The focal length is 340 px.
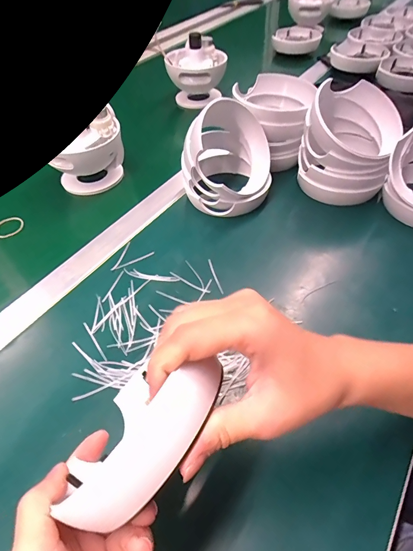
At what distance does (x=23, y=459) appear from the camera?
261 millimetres

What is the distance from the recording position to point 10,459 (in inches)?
10.32

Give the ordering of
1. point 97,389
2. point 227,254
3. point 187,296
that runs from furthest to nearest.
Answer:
point 227,254, point 187,296, point 97,389

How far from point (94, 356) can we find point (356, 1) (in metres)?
1.25

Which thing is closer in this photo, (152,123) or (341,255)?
(341,255)

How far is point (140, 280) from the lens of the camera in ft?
1.24

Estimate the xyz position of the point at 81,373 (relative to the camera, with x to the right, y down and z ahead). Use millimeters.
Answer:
(-114, 88, 307)

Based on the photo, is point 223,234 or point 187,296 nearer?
point 187,296

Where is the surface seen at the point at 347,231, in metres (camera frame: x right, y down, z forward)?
(0.173, -0.054, 0.417)

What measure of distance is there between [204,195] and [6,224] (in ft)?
0.89

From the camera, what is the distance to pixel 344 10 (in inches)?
40.90

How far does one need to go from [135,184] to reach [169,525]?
1.636 feet

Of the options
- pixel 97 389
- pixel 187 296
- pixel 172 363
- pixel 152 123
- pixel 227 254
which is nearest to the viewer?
pixel 172 363

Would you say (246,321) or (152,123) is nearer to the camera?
(246,321)

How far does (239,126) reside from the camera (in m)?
0.45

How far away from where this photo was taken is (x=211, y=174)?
0.51m

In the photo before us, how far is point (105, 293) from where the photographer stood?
0.37 metres

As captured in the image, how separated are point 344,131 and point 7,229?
0.49 meters

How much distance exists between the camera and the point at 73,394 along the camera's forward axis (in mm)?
294

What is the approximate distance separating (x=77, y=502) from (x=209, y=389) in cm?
7.6

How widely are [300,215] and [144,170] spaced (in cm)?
30.8

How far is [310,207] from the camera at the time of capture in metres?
0.45

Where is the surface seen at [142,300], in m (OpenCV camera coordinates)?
(-0.067, 0.027, 0.358)
